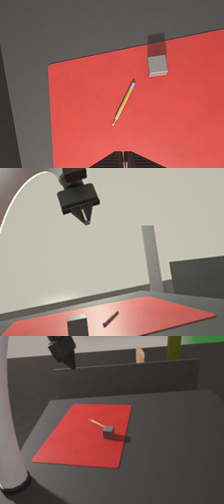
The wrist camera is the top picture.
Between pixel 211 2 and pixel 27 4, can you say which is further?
pixel 27 4

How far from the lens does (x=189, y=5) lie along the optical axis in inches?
15.42

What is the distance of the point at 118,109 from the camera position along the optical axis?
0.381 metres

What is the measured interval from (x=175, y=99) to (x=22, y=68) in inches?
16.59

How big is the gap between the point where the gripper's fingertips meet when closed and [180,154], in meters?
0.278

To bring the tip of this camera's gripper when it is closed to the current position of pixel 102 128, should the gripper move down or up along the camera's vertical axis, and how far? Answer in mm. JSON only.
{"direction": "down", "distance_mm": 54}

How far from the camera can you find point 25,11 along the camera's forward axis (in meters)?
0.488

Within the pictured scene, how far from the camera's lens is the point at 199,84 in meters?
0.356

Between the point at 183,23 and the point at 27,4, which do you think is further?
the point at 27,4

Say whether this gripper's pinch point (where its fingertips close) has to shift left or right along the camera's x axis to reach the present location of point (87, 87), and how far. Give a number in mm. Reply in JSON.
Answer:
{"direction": "left", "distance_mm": 71}

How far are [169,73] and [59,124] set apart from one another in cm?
29.8

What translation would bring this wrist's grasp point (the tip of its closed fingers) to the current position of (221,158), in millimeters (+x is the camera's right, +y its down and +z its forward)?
(215, 98, 206)

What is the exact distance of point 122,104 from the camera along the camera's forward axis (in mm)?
374

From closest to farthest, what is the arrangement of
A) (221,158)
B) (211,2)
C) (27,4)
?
(221,158), (211,2), (27,4)

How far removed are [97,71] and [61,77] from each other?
10.1 cm

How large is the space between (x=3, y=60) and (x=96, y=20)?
30.1 cm

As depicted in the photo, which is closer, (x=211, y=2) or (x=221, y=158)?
(x=221, y=158)

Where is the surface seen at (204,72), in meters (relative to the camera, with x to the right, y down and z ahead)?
(0.208, -0.026, 0.358)

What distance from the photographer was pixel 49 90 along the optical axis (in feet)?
1.395

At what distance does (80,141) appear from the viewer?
386 millimetres

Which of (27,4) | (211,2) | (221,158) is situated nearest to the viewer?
(221,158)

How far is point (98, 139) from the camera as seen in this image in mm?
379

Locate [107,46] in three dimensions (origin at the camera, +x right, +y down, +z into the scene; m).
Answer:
(-0.011, -0.098, 0.416)

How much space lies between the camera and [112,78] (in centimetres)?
39.7

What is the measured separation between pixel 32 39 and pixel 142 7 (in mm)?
325

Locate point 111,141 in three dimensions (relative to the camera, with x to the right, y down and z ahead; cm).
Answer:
(0.0, 13.5, 37.2)

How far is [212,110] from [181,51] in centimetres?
14.8
